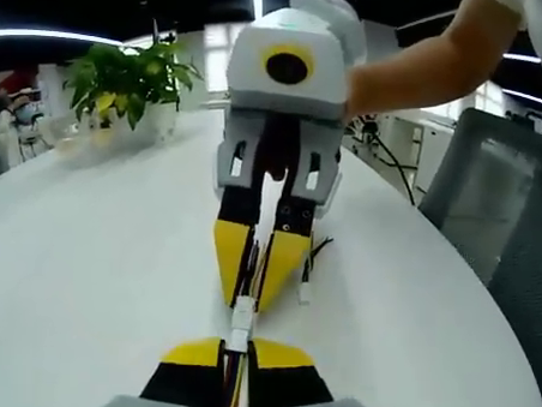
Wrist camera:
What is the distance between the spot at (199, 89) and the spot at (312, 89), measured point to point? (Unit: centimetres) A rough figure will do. About 583 cm
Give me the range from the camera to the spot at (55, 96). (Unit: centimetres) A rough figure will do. About 396 cm
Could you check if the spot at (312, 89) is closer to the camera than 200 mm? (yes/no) Yes
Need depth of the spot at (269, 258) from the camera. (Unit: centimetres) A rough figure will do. About 14 cm
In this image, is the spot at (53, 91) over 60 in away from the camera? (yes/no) Yes
